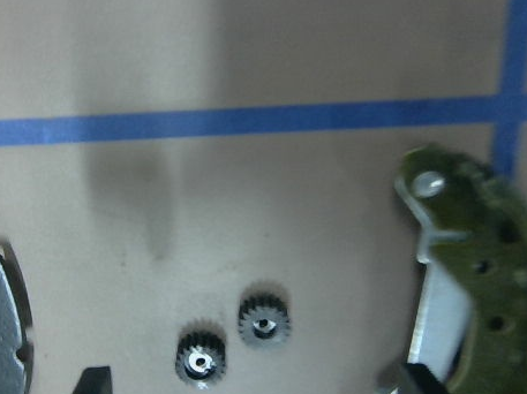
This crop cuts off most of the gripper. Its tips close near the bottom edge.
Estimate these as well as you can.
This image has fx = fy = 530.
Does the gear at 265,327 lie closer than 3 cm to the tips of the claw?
No.

